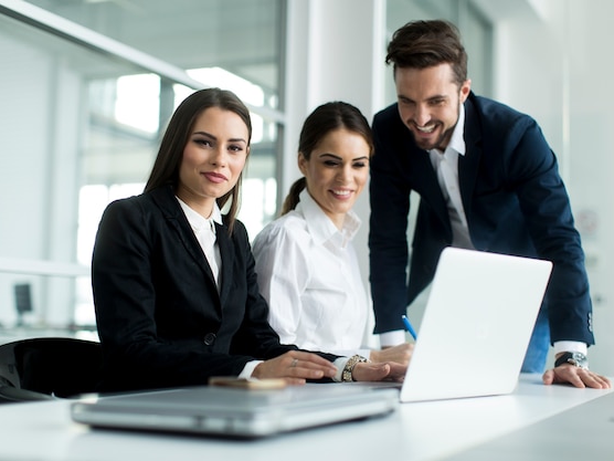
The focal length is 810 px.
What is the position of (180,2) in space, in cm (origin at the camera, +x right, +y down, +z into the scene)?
(-50, -89, 320)

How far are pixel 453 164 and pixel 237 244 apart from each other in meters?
0.74

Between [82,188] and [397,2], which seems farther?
[397,2]

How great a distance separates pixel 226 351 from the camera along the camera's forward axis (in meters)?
1.76

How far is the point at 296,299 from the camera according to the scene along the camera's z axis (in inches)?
82.0

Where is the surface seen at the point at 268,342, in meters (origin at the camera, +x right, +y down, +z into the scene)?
(-0.09, 0.26, 1.87)

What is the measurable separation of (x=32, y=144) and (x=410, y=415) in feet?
6.36

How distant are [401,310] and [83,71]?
4.37ft

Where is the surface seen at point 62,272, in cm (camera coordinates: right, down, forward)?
(-78, 13, 261)

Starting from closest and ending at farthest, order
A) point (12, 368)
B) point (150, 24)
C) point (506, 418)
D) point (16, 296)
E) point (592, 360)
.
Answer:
point (506, 418) → point (12, 368) → point (16, 296) → point (150, 24) → point (592, 360)

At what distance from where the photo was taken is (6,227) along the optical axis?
2419mm

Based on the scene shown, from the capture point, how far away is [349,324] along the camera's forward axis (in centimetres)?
228

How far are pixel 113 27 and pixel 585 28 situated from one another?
332 centimetres

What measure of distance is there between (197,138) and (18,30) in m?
0.98

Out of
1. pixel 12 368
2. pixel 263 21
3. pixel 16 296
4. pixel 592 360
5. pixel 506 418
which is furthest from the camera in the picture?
pixel 592 360

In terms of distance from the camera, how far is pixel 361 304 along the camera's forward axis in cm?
238

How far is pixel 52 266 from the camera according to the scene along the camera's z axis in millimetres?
2575

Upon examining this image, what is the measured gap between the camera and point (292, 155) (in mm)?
3977

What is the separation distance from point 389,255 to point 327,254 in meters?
0.27

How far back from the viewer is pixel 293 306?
2.08 m

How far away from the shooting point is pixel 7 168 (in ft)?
8.01

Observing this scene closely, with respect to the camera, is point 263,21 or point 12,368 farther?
point 263,21

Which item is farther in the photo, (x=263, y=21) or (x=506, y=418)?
(x=263, y=21)
